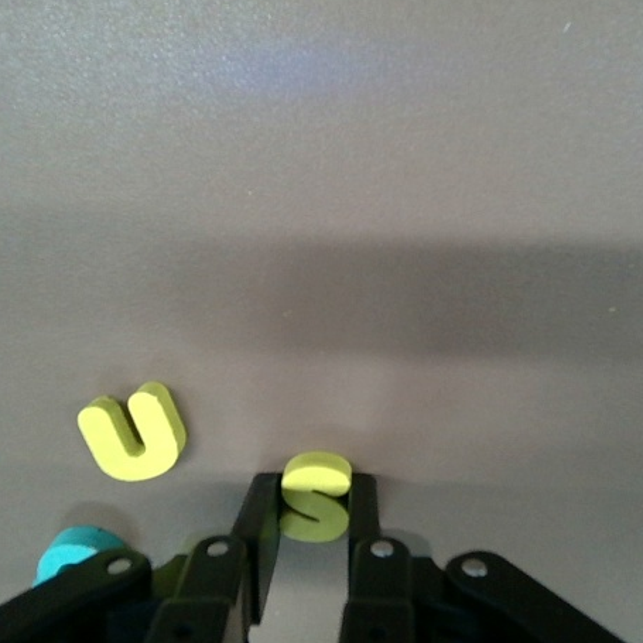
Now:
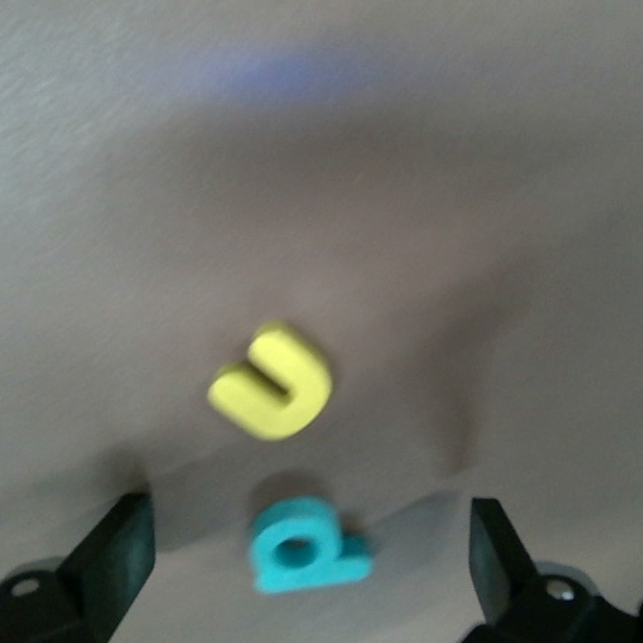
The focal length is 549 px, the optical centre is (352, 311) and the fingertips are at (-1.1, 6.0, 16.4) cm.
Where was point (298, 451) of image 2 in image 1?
[129, 495]
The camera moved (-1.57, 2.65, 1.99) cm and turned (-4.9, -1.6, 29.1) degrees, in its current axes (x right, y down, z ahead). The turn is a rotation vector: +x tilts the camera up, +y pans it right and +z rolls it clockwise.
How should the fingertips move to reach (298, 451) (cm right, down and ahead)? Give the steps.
Match in image 1: (129, 495)
Lens distortion: small
Corrected for the turn = (129, 495) rotated by (4.9, 1.6, -29.1) degrees = (254, 522)
Parallax in y = 522 - 451 = 71 px
Pixels from centre = 522 - 311 = 211 px
Depth = (focal length · move down - pixels from centre · move ahead) / parallax = (549 · 2.65 - 211 · 1.99) / 71 = (1454.85 - 419.89) / 71 = 1034.96 / 71 = 14.6 cm
Right of the camera = (x - centre x) · depth / focal length = (298 - 352) · 14.6 / 549 = -1.4 cm
Down from the camera = (y - centre y) · depth / focal length = (451 - 311) · 14.6 / 549 = 3.7 cm
Offset = (right, down, depth) - fingertips = (-1.4, 3.7, 14.6) - (-1.1, 6.0, 16.4) = (-0.3, -2.3, -1.8) cm
If I closed now, would that point be between the fingertips? no
